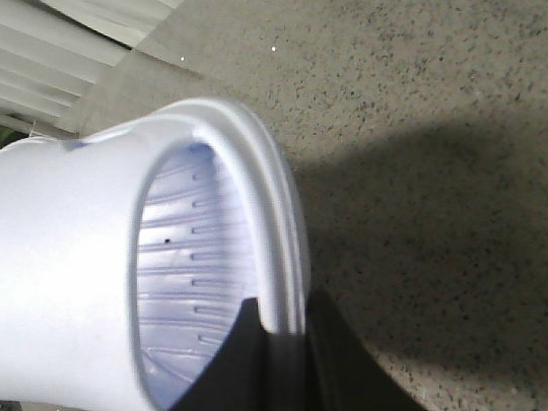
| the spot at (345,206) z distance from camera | 276 mm |
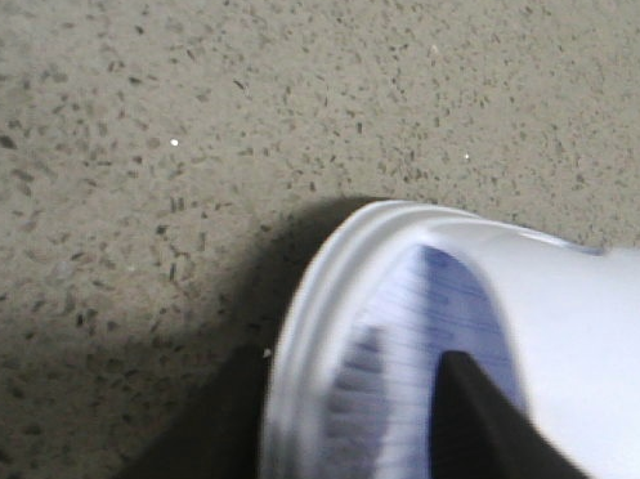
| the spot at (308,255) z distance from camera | 151 mm |
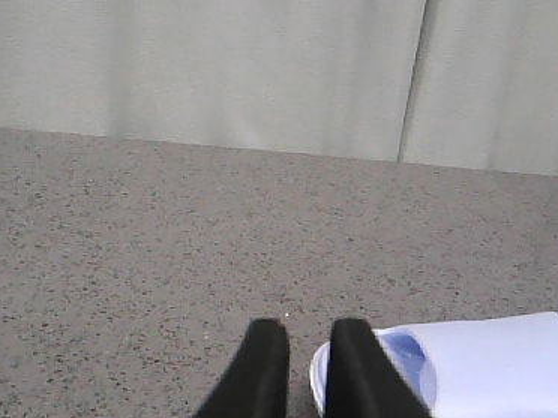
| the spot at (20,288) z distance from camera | 407 mm |
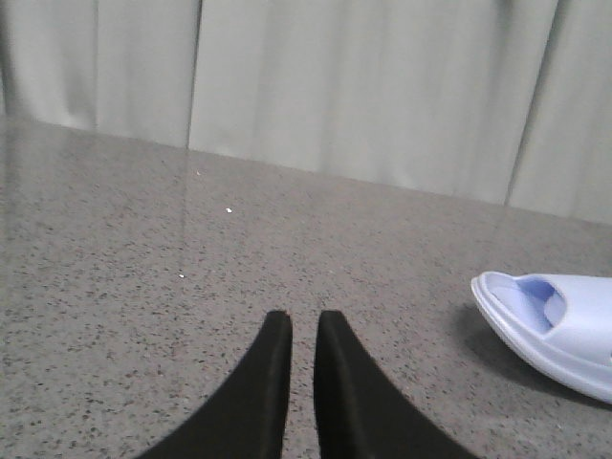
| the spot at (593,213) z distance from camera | 659 mm |
